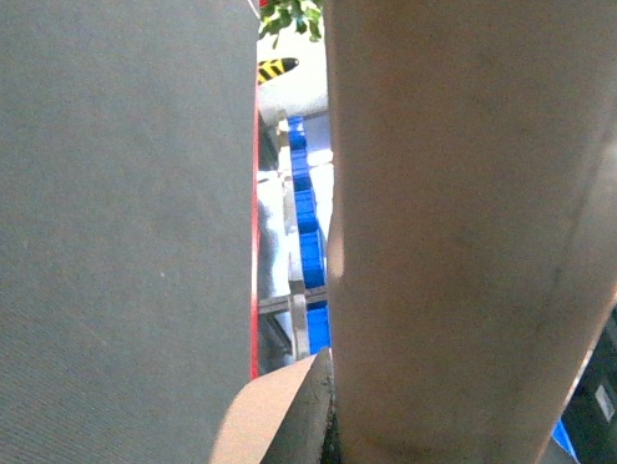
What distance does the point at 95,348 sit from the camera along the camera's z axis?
341 millimetres

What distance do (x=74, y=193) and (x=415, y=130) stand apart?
36.7cm

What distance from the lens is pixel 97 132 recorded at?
0.422m

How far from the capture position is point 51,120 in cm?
36.3

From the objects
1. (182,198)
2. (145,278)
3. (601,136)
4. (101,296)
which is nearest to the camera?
(601,136)

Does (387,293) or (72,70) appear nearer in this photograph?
(387,293)

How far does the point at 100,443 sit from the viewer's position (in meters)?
0.324

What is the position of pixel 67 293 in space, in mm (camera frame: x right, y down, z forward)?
(-153, 40, 326)

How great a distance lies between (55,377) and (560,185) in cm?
32.0

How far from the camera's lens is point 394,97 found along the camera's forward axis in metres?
0.042

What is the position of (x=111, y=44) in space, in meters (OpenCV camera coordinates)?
(-0.186, -0.179, 0.492)

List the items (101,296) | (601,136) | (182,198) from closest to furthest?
(601,136) → (101,296) → (182,198)

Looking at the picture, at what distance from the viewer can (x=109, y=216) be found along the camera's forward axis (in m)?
0.403

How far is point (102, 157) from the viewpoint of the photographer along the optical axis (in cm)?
41.9

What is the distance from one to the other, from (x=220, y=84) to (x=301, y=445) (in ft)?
2.696

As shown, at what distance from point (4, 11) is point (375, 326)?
0.394 meters

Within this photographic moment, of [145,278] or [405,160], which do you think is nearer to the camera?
[405,160]

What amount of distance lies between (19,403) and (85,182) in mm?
172

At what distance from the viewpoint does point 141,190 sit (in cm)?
47.3

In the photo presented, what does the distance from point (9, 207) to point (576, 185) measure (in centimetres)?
32.3

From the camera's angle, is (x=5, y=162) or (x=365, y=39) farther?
(x=5, y=162)

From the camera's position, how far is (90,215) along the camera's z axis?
1.234 feet

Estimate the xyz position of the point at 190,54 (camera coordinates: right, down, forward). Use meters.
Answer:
(-0.165, -0.250, 0.722)
